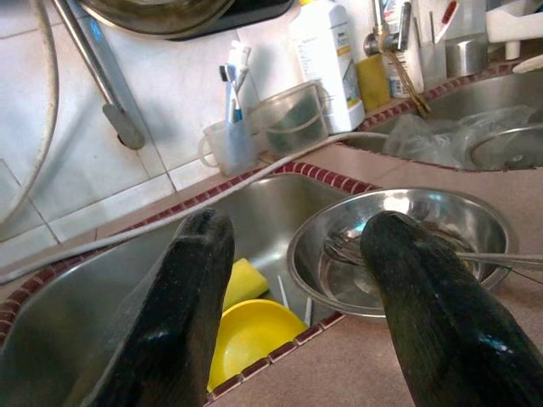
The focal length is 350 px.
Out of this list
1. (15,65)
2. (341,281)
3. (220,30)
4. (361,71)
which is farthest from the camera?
(361,71)

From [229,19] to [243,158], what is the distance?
0.700 feet

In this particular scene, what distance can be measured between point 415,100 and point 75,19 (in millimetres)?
559

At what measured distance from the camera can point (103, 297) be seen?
0.460m

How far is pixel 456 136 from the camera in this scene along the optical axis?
634 mm

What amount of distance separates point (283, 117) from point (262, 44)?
0.164 meters

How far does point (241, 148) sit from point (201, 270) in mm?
474

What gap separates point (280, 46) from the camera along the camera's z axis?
585 millimetres

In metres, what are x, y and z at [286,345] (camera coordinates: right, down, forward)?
(0.009, 0.091, 0.216)

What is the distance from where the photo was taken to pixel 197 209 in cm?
48.5

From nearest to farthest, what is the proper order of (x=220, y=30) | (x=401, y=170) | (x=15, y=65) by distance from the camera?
(x=401, y=170) → (x=15, y=65) → (x=220, y=30)

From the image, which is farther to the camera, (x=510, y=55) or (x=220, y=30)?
(x=510, y=55)

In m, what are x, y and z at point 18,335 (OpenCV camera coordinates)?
(-0.269, 0.140, 0.357)

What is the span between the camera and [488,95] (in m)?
0.662

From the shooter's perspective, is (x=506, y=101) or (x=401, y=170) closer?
(x=401, y=170)

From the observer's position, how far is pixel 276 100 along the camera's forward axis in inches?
19.47

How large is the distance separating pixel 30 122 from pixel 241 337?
15.73 inches

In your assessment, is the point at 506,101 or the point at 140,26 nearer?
the point at 140,26

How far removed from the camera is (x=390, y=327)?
88mm

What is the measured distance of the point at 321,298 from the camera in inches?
8.06

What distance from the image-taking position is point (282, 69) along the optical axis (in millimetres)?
597

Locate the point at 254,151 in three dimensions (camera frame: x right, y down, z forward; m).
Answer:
(-0.029, -0.084, 0.551)

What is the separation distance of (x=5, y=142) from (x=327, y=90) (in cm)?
46.7
